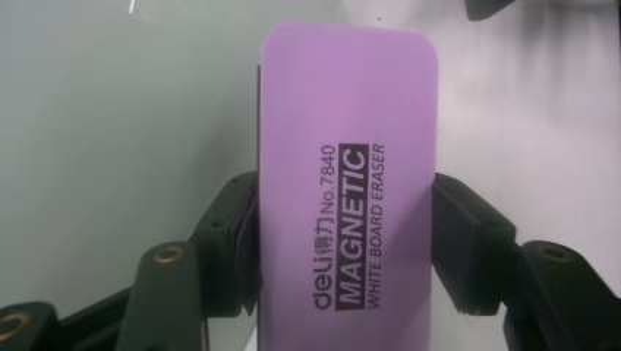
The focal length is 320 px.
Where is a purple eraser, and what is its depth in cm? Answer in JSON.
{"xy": [350, 76], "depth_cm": 8.1}
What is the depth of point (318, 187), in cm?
7.8
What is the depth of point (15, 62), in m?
0.279
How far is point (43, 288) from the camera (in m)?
0.194
